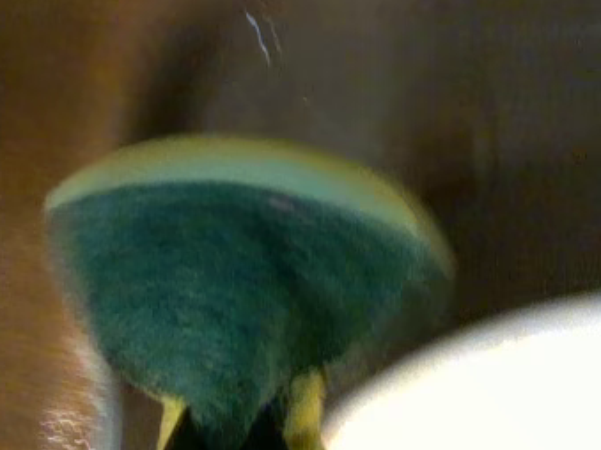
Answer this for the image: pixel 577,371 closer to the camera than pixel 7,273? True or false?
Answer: True.
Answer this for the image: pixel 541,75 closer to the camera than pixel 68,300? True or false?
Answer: True.
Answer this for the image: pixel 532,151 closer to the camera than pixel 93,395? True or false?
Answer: True.
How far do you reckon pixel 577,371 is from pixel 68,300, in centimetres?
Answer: 13.7 centimetres.
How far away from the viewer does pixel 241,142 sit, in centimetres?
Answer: 15.3 centimetres.
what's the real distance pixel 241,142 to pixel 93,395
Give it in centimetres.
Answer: 8.9 centimetres.
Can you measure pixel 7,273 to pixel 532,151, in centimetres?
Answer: 15.2 centimetres.
